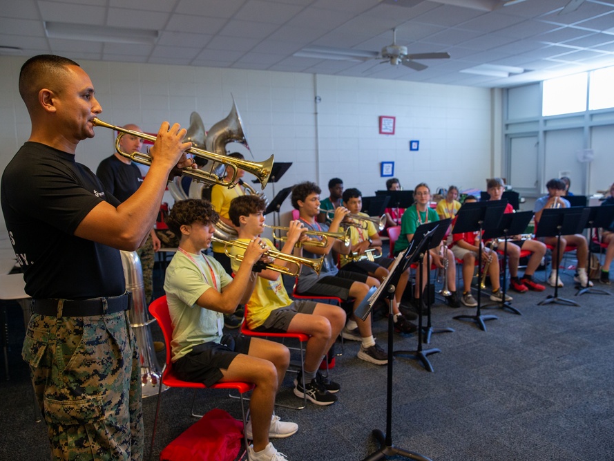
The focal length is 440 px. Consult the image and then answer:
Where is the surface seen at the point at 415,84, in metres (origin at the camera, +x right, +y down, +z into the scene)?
(2.15, -2.89, 8.78)

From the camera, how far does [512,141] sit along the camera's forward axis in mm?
9930

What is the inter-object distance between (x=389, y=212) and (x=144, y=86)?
13.3ft

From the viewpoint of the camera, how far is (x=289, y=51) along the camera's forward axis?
6.17 meters

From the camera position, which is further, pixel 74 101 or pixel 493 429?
pixel 493 429

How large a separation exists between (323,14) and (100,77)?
345 cm

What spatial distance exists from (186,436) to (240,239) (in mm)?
1160

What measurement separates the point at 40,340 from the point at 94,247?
1.12 ft

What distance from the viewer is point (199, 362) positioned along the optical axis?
2184 millimetres

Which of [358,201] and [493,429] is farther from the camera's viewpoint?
[358,201]

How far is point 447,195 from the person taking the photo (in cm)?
591

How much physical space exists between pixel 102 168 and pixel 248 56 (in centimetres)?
355

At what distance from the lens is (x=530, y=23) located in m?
5.34

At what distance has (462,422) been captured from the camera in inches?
102

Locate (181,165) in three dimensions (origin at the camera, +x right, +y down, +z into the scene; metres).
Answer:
(-0.50, -0.26, 1.73)

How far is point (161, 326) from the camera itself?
224 cm

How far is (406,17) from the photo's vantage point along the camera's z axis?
4967 mm

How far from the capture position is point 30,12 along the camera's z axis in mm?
4326

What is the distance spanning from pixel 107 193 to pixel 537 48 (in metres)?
6.95

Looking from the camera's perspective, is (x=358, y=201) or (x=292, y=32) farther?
(x=292, y=32)

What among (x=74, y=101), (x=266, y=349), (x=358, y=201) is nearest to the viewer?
(x=74, y=101)

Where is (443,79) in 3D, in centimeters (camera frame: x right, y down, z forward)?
(263, -293, 858)

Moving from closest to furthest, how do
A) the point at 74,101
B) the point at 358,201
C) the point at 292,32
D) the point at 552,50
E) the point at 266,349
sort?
the point at 74,101, the point at 266,349, the point at 358,201, the point at 292,32, the point at 552,50
